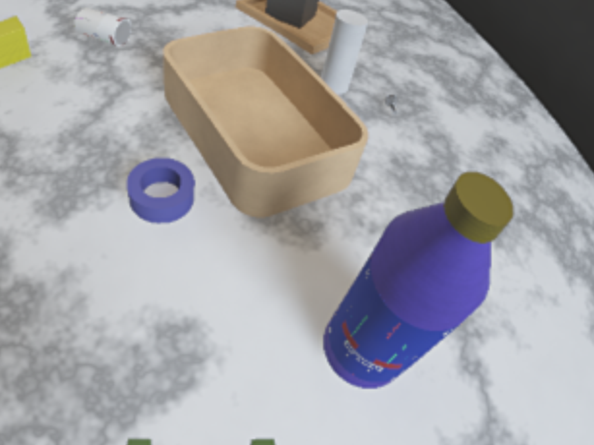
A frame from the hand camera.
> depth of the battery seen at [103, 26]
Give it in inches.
18.1 inches
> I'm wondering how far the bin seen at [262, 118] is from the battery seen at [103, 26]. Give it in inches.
8.4 inches
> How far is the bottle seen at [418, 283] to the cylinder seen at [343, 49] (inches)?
12.1 inches
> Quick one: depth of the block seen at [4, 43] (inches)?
16.4 inches
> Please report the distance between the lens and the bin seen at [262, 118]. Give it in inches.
17.3 inches
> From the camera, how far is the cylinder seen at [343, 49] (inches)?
17.7 inches
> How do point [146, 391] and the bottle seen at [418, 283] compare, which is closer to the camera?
The bottle seen at [418, 283]
